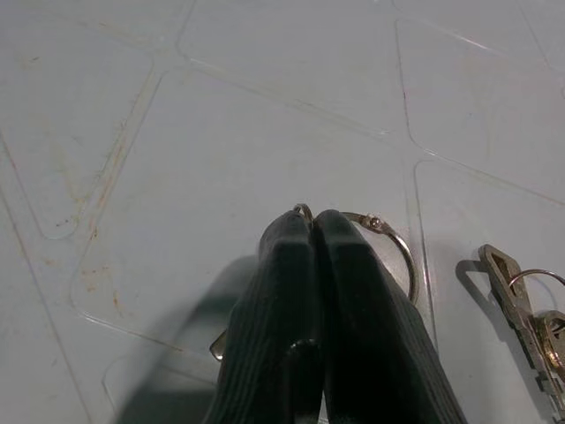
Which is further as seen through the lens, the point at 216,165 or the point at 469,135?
the point at 469,135

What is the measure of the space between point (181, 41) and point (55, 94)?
0.179 feet

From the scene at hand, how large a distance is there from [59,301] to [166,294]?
2.8 cm

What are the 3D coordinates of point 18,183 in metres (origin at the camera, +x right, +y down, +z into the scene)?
(-0.080, -0.008, 0.108)

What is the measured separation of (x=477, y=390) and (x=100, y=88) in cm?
16.3

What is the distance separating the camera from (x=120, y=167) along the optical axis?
0.385 ft

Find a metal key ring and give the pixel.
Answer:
[389, 241]

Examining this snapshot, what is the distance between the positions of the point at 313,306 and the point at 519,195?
13.9cm

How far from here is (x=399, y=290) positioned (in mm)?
70

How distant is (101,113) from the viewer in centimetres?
12.4

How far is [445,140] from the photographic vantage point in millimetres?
163

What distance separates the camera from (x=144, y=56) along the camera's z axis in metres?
0.14

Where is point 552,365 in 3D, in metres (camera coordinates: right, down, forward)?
(0.083, 0.047, 0.108)

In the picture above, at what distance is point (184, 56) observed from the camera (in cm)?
14.6

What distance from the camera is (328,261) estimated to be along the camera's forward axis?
7.1 cm

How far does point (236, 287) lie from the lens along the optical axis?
109 millimetres

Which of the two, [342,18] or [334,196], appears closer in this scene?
[334,196]

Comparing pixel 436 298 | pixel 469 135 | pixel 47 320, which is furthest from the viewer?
pixel 469 135
